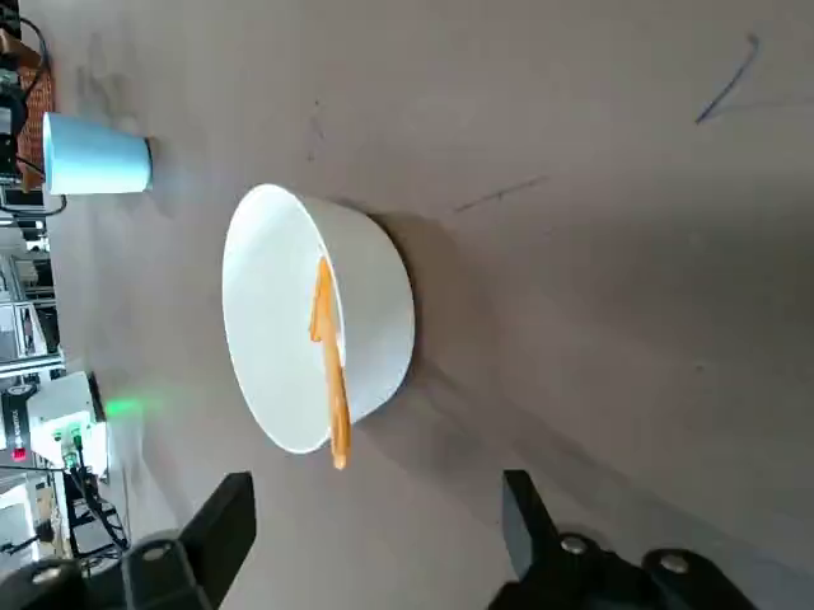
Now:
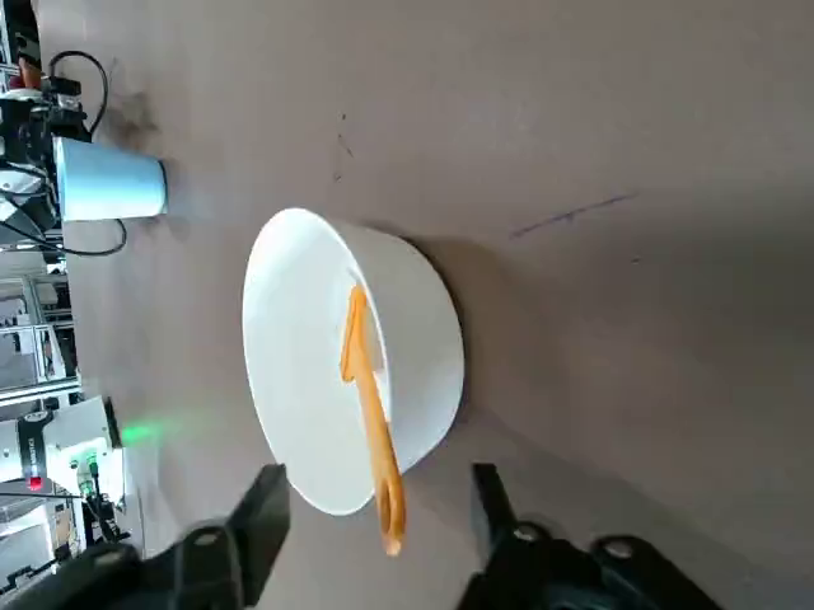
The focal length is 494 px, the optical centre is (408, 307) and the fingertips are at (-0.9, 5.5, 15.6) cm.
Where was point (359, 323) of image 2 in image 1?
[326, 291]
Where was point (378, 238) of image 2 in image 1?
[342, 212]
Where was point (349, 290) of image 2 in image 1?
[317, 261]
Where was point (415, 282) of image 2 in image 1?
[374, 253]
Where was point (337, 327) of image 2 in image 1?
[308, 296]
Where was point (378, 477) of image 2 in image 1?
[332, 413]
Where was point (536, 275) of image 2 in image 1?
[474, 246]
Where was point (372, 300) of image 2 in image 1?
[331, 267]
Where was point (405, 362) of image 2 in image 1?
[360, 320]
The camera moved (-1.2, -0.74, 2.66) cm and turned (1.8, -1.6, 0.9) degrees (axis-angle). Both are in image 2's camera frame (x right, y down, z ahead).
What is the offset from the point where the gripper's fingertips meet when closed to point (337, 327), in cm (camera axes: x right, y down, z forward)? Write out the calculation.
In image 1: (308, 296)
Lens distortion: small
Without the rotation = (308, 296) rotated by (-1.8, 1.6, -0.9) degrees = (322, 313)
Disparity in x = 322 − 337 = -15 px
Pixels from centre = 322 − 408 = -86 px
Depth = (focal length × move right − pixels from centre × move ahead) ÷ disparity = (494 × (-1.2) − (-86) × 2.66) ÷ (-15) = (-592.8 − (-228.76)) ÷ (-15) = -364.04 ÷ (-15) = 24.3 cm
Right of the camera = (x − centre x) × depth ÷ focal length = (337 − 408) × 24.3 ÷ 494 = -3.5 cm
Down from the camera = (y − centre y) × depth ÷ focal length = (327 − 307) × 24.3 ÷ 494 = 1.0 cm
Offset = (right, down, depth) − fingertips = (-3.5, 1.0, 24.3) − (-0.9, 5.5, 15.6) = (-2.6, -4.5, 8.7) cm
Is that point where the fingertips would close? no
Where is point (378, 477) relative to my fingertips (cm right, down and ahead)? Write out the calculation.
In image 1: (332, 413)
Lens distortion: small
Without the rotation = (332, 413) rotated by (-1.8, 1.6, -0.9) degrees = (347, 430)
Disparity in y = 430 − 477 = -47 px
Pixels from centre = 430 − 307 = 123 px
Depth = (focal length × move down − pixels from centre × move ahead) ÷ disparity = (494 × (-0.74) − 123 × 2.66) ÷ (-47) = (-365.56 − 327.18) ÷ (-47) = -692.74 ÷ (-47) = 14.7 cm
Right of the camera = (x − centre x) × depth ÷ focal length = (378 − 408) × 14.7 ÷ 494 = -0.9 cm
Down from the camera = (y − centre y) × depth ÷ focal length = (477 − 307) × 14.7 ÷ 494 = 5.1 cm
Offset = (right, down, depth) − fingertips = (-0.9, 5.1, 14.7) − (-0.9, 5.5, 15.6) = (0.0, -0.4, -0.9) cm
Is that point where the fingertips would close? yes
